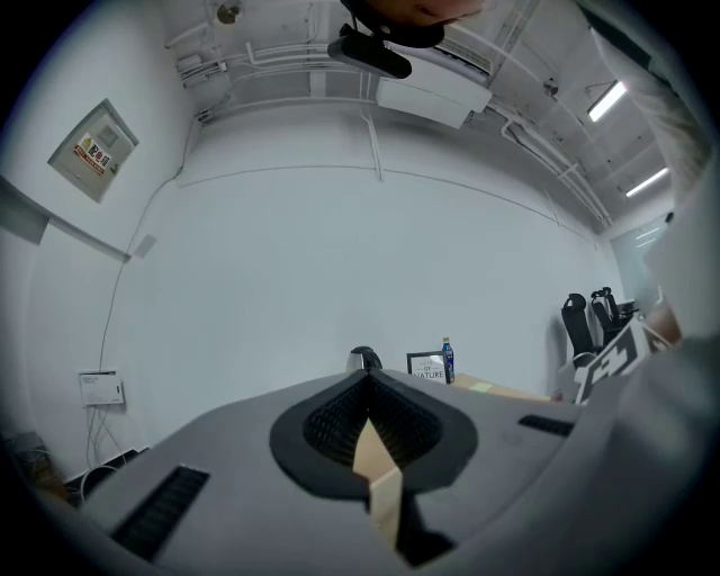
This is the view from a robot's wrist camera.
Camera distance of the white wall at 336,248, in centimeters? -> Somewhere near 92.0 cm.
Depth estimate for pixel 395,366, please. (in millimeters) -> It's 833 mm away.
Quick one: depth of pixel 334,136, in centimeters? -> Looks like 112.4 cm.
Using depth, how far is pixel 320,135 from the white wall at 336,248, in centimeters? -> 108.3 cm or so.
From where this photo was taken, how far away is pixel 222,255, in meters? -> The camera is 0.817 m from pixel 222,255.
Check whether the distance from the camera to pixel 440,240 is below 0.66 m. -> No.
